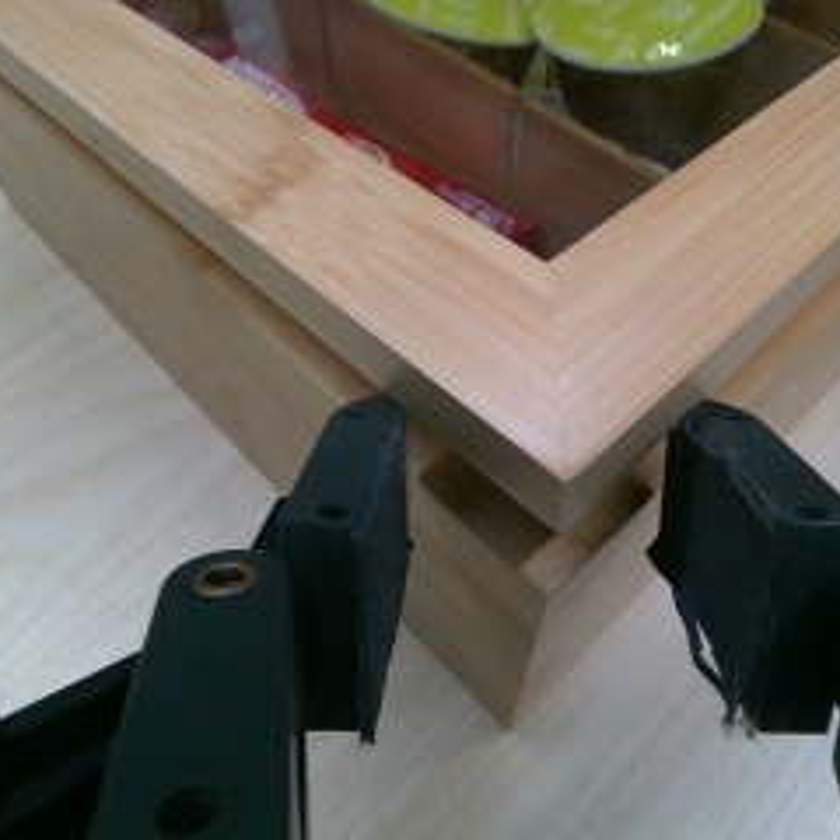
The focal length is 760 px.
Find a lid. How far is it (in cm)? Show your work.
Pixel: (621, 36)
Endpoints: (537, 36), (747, 36)
Size in pixels = 747 - 537 = 210 px
Physical size ≈ 4.7 cm
Distance = focal length × physical size / size in pixels = 760 × 4.7 / 210 = 17.0 cm
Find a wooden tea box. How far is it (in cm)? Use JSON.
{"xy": [309, 288], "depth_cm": 9.6}
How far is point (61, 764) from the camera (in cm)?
6.3
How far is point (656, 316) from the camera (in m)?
0.093
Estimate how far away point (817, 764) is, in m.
0.158
